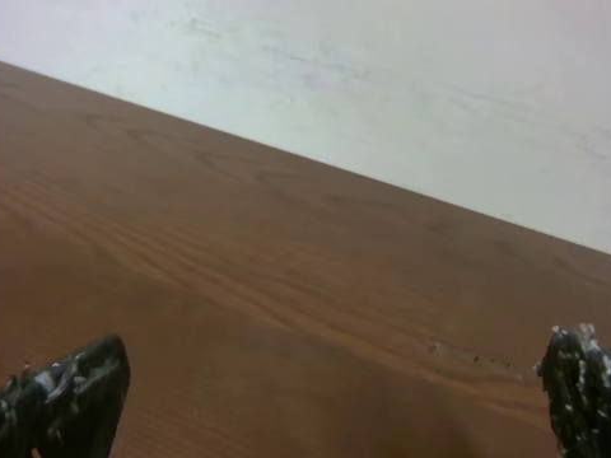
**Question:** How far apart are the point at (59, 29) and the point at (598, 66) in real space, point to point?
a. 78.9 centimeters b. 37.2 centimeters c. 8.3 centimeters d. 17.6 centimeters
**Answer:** a. 78.9 centimeters

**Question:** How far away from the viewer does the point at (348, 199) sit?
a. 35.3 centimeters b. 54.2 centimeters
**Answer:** b. 54.2 centimeters

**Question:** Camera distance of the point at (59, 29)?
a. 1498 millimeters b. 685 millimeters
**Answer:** b. 685 millimeters

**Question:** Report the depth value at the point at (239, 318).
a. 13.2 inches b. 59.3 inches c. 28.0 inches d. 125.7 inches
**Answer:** a. 13.2 inches

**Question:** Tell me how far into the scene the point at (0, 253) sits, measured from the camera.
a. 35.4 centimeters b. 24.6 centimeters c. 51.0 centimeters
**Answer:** a. 35.4 centimeters

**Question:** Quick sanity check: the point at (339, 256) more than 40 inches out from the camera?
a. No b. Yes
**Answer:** a. No

